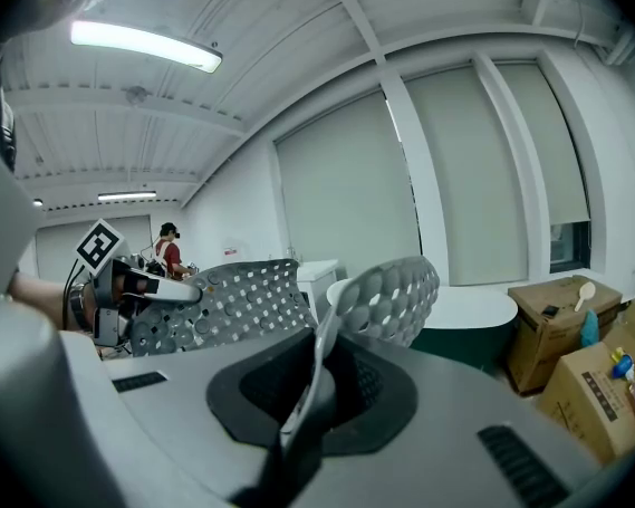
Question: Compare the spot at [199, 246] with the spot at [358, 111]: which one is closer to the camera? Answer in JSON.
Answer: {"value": "spot at [358, 111]"}

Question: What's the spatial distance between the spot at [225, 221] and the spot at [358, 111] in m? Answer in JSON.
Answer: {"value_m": 2.68}

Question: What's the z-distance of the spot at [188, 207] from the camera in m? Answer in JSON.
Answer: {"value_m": 3.93}

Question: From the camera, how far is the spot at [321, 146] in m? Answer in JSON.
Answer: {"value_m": 1.73}

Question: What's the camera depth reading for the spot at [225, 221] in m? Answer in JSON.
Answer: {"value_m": 2.80}

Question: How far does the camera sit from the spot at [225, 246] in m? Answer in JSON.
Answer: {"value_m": 2.47}

